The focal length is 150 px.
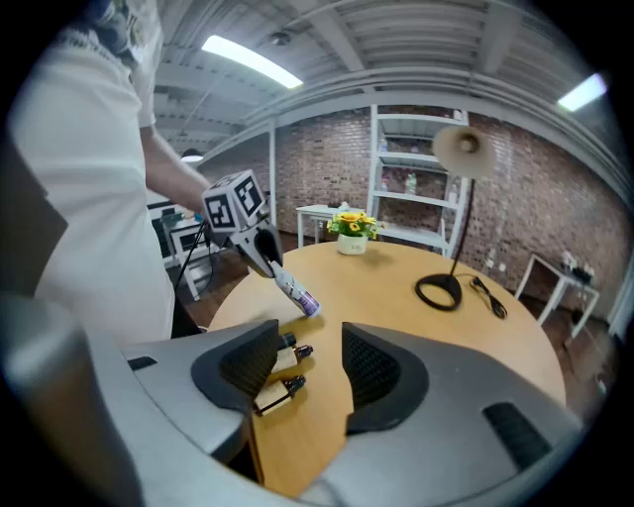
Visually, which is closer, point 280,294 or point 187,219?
point 280,294

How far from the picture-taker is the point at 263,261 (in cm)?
27.1

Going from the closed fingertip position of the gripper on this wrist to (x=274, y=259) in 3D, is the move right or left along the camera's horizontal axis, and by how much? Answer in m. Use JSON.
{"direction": "left", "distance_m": 0.079}

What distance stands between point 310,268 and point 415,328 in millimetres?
357

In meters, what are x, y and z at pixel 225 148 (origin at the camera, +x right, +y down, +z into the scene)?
(-2.629, -2.984, 3.554)

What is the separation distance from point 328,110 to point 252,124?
77.81 inches

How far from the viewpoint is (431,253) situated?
25.80 inches

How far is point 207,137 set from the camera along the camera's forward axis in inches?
123.61

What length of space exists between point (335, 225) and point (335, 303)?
365 millimetres

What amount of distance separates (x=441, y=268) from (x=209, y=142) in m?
6.149

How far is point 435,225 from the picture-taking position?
1757 millimetres

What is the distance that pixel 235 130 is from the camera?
3.163 m

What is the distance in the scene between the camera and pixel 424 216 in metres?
1.816

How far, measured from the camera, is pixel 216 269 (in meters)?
1.953

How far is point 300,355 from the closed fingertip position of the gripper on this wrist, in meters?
0.158

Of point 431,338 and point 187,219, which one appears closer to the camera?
point 431,338

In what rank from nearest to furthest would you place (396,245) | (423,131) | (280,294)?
(280,294) → (396,245) → (423,131)

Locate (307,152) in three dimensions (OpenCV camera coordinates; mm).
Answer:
(-117, -1804, 2508)

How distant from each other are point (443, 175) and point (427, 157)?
2.363ft

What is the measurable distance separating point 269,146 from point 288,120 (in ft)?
2.164

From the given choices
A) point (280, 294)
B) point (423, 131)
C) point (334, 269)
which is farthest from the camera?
point (423, 131)

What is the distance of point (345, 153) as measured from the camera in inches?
85.39

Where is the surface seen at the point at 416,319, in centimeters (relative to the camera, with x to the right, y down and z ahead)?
(24.1, 16.7, 29.1)

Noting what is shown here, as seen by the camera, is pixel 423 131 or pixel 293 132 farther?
pixel 293 132

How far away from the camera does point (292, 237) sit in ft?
10.609

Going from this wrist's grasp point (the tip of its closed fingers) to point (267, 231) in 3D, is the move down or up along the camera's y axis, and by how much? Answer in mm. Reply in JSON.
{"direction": "up", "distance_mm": 88}

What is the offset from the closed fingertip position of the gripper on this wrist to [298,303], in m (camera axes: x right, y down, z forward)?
(-0.024, 0.058, 0.181)
